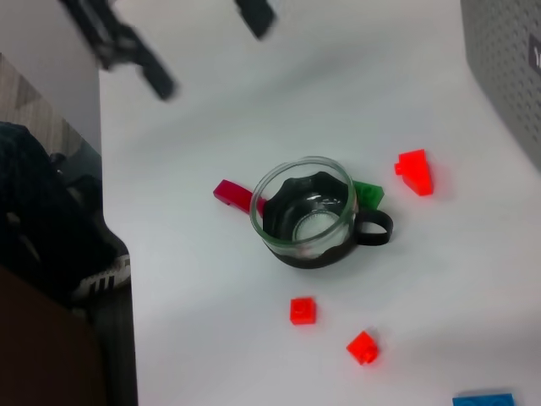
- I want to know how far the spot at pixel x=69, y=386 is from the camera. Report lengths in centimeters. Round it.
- 107cm.
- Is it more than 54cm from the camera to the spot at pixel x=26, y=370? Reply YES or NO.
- YES.
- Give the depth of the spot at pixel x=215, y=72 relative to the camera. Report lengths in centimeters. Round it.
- 55cm.
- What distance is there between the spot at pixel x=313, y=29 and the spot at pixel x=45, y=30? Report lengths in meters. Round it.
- 0.45m.
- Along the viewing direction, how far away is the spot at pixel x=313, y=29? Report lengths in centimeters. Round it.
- 54cm.
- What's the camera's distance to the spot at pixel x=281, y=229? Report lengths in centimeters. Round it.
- 38cm.
